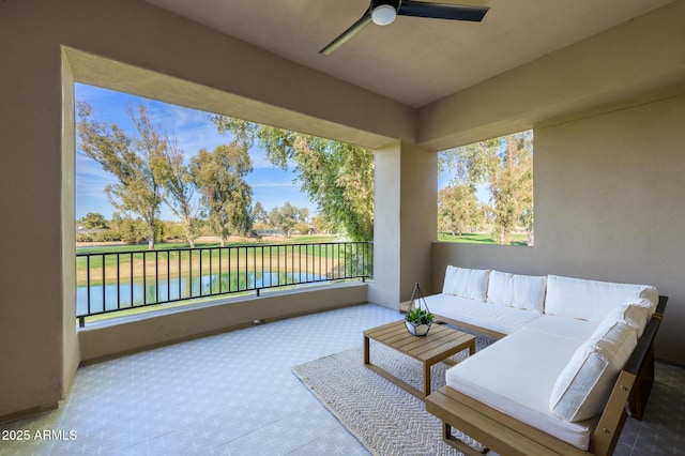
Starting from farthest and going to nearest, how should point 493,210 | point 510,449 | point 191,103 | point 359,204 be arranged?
point 359,204
point 493,210
point 191,103
point 510,449

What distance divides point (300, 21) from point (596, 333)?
3.34 meters

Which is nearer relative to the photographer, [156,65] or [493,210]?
[156,65]

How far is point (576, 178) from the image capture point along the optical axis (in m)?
3.29

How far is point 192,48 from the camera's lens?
2.64 meters

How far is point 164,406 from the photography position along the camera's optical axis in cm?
203

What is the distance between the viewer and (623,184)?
2.97 metres

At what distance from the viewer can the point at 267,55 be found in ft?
10.2

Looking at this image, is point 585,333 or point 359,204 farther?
point 359,204

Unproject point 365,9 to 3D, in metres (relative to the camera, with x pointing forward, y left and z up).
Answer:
(2.47, -0.21, 1.96)

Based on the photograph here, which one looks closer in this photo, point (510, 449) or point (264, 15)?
point (510, 449)

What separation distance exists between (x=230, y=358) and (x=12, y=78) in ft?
9.14

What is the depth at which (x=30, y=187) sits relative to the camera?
6.53 ft

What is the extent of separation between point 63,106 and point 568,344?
429 centimetres

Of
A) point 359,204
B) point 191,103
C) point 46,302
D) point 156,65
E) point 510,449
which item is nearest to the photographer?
point 510,449

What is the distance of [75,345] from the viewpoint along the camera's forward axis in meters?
2.49

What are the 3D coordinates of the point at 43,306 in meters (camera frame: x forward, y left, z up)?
(2.02, 2.19, -0.58)

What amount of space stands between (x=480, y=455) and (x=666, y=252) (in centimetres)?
289

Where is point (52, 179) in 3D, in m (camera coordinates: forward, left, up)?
(2.06, 2.17, 0.36)

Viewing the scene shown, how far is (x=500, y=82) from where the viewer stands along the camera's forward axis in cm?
353

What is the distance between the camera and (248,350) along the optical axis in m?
2.97

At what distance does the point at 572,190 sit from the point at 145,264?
17.1ft

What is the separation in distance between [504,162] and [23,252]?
19.5 ft
